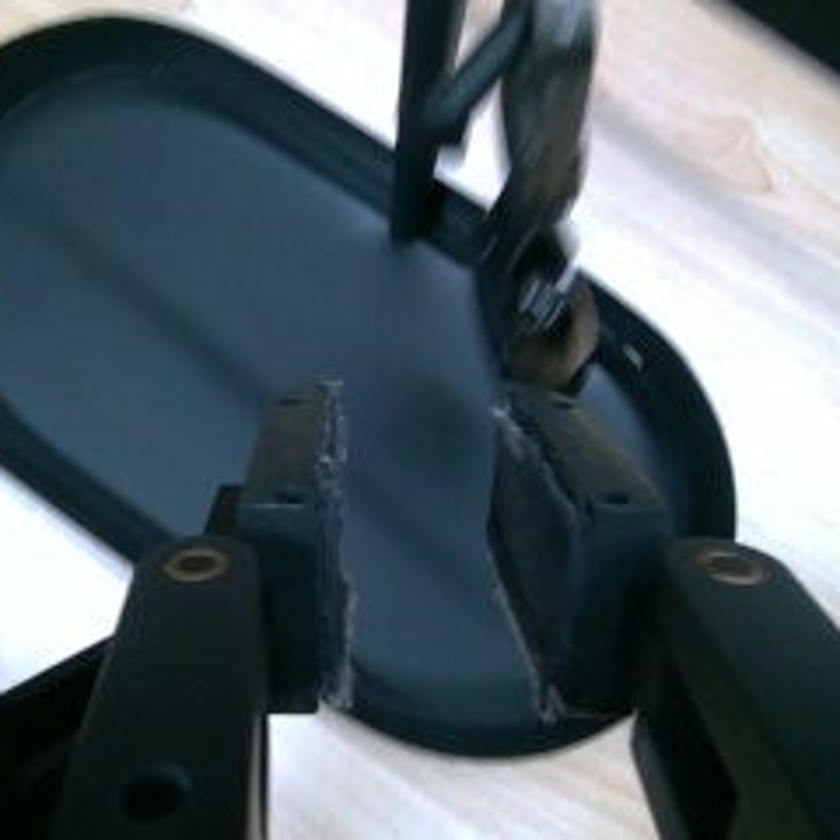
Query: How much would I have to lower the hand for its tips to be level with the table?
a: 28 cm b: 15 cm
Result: b
